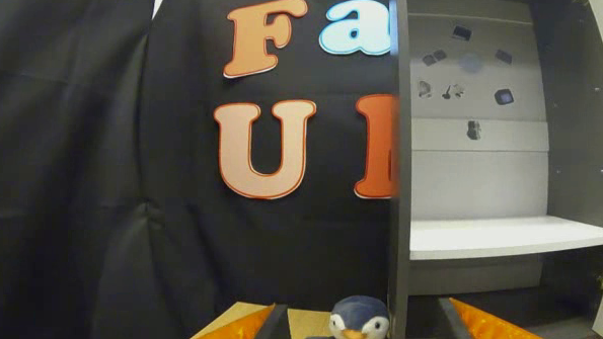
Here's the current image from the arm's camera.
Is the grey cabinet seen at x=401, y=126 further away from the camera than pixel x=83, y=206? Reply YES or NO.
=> NO
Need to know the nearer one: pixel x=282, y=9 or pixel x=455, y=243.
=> Pixel x=455, y=243
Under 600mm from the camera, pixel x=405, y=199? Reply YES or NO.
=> YES
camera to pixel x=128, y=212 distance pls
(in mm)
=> About 906mm
